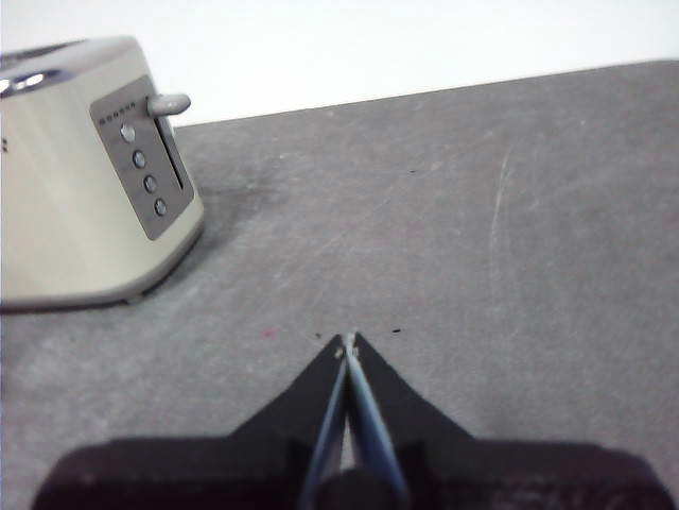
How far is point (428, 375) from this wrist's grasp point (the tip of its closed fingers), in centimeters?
16.3

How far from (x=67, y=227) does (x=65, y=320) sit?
93mm

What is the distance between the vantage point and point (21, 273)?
1.206 feet

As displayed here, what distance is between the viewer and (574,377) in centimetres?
25.6

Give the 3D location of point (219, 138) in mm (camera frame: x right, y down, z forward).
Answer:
(-194, -173, 722)

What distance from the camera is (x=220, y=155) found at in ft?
2.159

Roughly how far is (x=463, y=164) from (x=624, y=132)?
0.166m

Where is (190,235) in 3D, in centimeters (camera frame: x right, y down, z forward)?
(-14.0, -1.6, 42.5)

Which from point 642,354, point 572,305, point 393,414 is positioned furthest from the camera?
point 572,305

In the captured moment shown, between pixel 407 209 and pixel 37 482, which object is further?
pixel 407 209

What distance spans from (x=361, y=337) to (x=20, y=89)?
29.1cm

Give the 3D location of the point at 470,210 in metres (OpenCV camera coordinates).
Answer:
(0.107, -0.037, 0.417)

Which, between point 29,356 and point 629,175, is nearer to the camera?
point 29,356

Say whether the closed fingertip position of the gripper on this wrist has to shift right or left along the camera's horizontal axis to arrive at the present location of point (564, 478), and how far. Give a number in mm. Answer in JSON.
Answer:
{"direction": "right", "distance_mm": 23}

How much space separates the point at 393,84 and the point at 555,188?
383 millimetres

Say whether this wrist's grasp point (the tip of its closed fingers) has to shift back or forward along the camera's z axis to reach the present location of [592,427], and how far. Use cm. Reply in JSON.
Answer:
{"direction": "forward", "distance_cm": 10.7}

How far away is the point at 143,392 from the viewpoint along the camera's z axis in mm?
305

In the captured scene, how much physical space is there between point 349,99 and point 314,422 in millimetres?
719

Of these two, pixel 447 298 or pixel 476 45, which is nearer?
pixel 447 298

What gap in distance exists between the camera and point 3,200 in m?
0.329

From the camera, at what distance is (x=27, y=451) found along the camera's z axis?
28.1 centimetres

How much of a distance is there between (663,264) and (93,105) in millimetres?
395

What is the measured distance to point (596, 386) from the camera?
0.817 feet

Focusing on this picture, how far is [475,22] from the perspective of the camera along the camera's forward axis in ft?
2.193

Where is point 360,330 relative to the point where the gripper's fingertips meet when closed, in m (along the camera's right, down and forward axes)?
(0.007, 0.022, 0.192)

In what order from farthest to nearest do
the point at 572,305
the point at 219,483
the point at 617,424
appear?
the point at 572,305 > the point at 617,424 > the point at 219,483

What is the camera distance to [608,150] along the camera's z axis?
463mm
